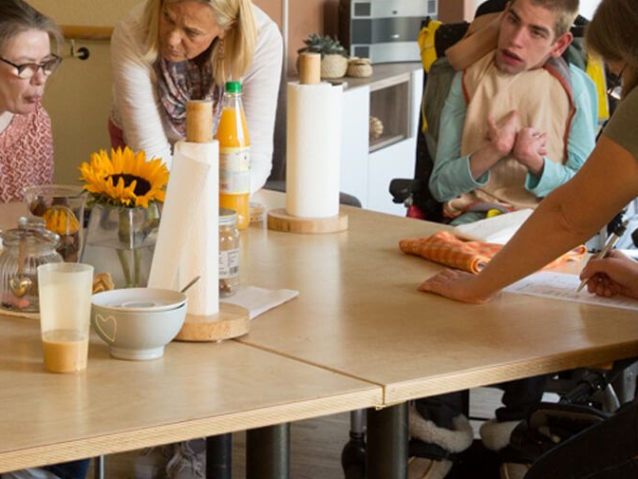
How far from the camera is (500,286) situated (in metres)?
2.21

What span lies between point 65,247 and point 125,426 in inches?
29.1

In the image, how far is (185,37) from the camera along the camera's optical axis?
329 centimetres

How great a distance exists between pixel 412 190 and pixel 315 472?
0.77 m

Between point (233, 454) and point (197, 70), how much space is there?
93cm

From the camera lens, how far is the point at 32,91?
3.09m

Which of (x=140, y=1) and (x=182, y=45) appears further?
(x=140, y=1)

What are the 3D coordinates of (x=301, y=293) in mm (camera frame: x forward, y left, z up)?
(2301, 28, -84)

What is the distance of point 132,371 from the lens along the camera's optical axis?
186cm

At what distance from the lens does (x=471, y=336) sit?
2.06 metres

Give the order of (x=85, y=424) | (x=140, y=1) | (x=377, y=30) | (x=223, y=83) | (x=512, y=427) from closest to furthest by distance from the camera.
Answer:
(x=85, y=424) < (x=512, y=427) < (x=223, y=83) < (x=140, y=1) < (x=377, y=30)

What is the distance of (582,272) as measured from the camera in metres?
2.32

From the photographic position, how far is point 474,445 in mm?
2875

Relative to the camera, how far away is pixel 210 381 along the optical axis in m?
1.82

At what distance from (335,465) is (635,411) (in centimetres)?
157

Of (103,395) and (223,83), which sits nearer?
(103,395)

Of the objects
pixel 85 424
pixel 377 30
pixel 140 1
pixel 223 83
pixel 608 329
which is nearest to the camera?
pixel 85 424

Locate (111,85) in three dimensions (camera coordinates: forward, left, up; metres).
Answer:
(4.66, 0.66, 0.49)

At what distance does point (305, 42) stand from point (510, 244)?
3529mm

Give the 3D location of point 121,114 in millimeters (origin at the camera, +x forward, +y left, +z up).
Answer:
(3359, 455, 287)

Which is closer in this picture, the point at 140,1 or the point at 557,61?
the point at 557,61

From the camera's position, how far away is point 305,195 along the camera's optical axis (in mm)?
2790

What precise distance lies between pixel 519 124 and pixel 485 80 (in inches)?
5.6
